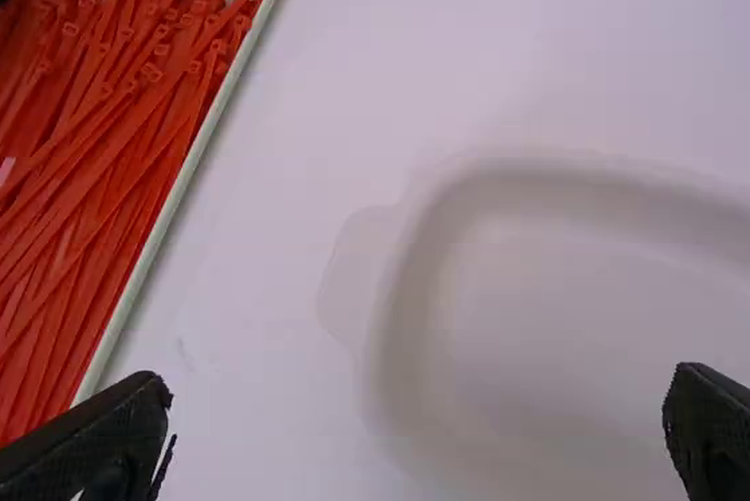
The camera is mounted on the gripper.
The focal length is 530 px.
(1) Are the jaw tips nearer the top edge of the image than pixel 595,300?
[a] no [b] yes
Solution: [a]
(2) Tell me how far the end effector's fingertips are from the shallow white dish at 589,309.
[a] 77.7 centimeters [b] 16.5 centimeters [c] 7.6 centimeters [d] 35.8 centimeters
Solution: [b]
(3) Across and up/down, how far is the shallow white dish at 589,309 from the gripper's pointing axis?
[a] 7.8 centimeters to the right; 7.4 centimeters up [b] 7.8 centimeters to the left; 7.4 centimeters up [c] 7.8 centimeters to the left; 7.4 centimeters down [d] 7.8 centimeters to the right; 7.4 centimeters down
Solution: [d]
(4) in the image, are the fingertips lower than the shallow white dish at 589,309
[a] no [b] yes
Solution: [b]
